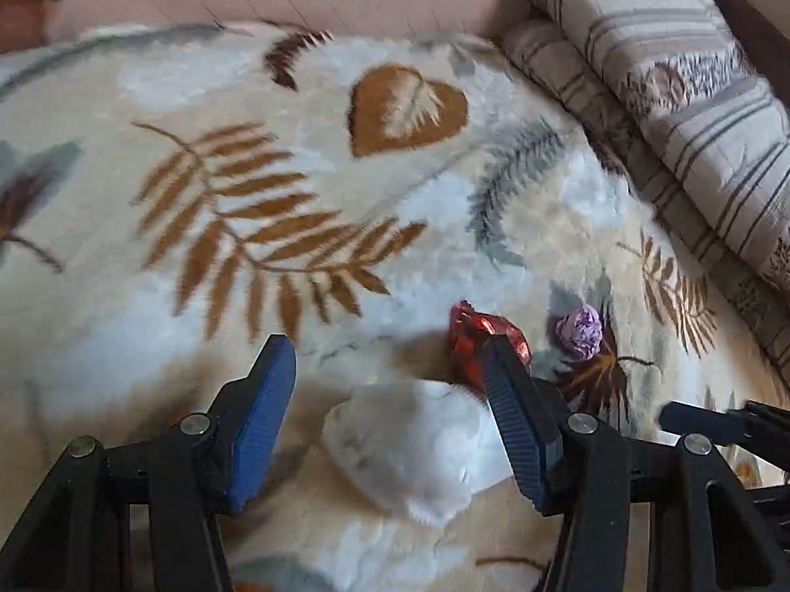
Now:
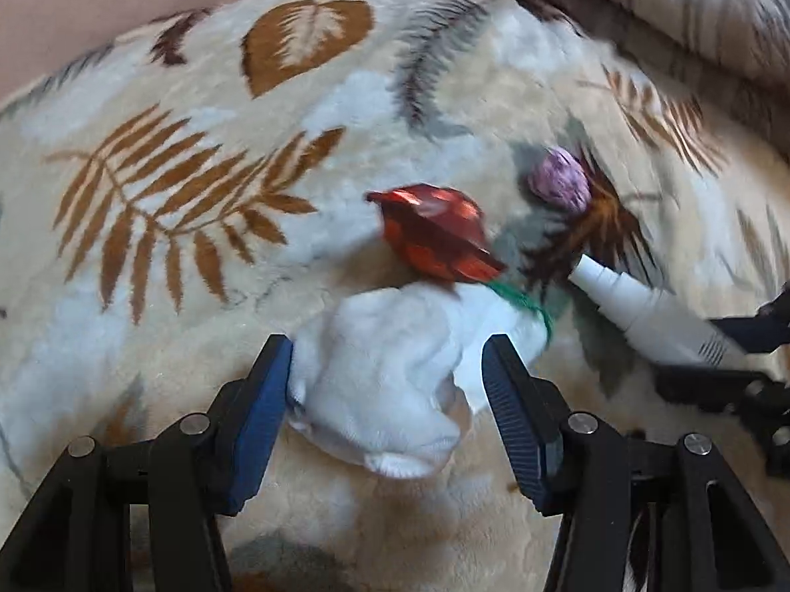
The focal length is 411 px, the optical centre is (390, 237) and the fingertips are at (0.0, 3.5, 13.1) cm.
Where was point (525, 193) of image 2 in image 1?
[550, 332]
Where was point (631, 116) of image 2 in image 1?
[650, 285]
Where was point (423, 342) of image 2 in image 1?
[463, 430]
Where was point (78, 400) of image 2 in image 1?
[130, 393]
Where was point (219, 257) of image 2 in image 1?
[299, 306]
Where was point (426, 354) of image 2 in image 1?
[463, 439]
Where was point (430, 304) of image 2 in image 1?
[471, 405]
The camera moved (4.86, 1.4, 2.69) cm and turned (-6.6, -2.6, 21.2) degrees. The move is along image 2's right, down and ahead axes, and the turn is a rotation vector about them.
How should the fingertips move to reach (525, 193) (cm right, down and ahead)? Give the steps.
Same point in image 1: (550, 332)
Lens distortion: too large to triangulate
Depth by eye: about 21.0 cm
Right of the camera: about 7.2 cm
Down from the camera: about -2.4 cm
From the fingertips = (right, down, depth) - fingertips = (7.2, -2.4, 21.0) - (0.0, 3.5, 13.1) = (7.2, -5.9, 7.9) cm
Between the fingers? no
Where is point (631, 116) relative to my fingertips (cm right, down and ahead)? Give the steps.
Same point in image 1: (650, 285)
Lens distortion: too large to triangulate
Depth by eye: about 26.8 cm
Right of the camera: about 18.7 cm
Down from the camera: about -9.4 cm
From the fingertips = (right, down, depth) - fingertips = (18.7, -9.4, 26.8) - (0.0, 3.5, 13.1) = (18.7, -12.9, 13.7) cm
Between the fingers? no
